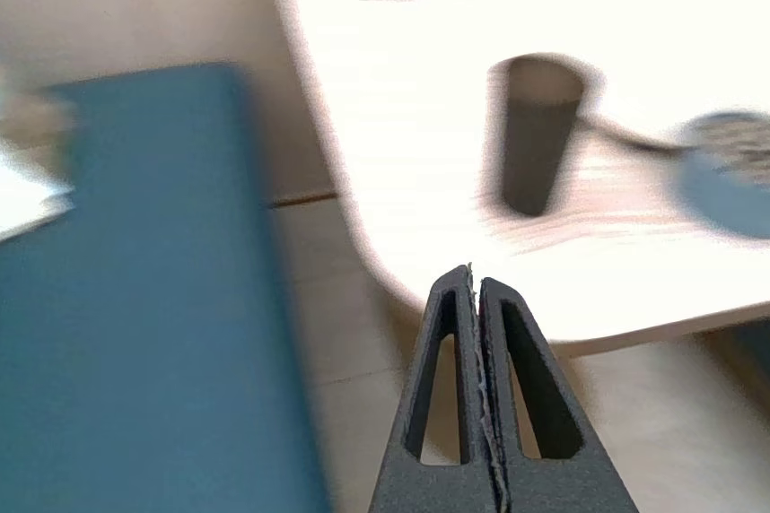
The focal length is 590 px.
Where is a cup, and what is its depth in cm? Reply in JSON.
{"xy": [546, 83], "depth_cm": 46.6}
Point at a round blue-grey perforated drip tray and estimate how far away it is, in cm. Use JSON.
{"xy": [753, 178], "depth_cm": 47.7}
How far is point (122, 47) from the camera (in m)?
1.27
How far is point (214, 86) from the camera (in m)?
1.21
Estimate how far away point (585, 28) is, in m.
0.77
